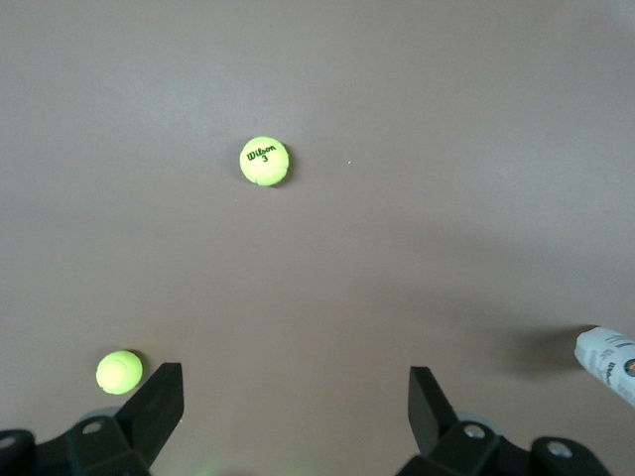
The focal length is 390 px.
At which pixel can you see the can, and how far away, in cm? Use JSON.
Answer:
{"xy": [607, 360], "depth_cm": 53.2}

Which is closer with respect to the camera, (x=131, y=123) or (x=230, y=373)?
(x=131, y=123)

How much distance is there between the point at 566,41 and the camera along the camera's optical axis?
0.532 meters

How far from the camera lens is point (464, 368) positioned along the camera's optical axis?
0.626 metres

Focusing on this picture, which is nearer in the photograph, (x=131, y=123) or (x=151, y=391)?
(x=151, y=391)

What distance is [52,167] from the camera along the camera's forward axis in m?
0.603

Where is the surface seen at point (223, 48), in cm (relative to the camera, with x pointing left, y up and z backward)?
(14.1, 28.3, -55.7)

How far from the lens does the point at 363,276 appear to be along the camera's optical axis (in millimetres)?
608

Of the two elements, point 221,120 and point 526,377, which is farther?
point 526,377

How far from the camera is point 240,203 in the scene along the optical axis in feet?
1.960

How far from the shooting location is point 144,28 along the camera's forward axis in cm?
55.8

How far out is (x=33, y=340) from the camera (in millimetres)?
660

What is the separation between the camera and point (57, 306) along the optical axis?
0.646 m

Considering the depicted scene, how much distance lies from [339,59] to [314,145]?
0.413 ft

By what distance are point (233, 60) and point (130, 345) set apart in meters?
0.492

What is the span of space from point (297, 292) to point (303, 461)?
0.312 m

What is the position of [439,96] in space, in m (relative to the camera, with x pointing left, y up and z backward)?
(-0.171, 0.211, -0.554)

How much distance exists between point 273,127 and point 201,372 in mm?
422
